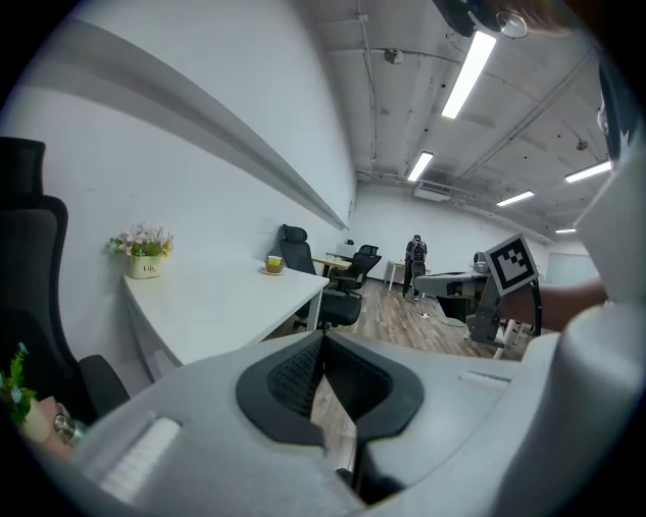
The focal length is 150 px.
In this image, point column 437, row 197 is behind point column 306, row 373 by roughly 370 cm.
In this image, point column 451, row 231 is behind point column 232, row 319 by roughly 366 cm.
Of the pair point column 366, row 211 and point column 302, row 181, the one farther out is point column 366, row 211.
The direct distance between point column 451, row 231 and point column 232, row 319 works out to 570 cm.
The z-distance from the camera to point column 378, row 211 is 458 cm.
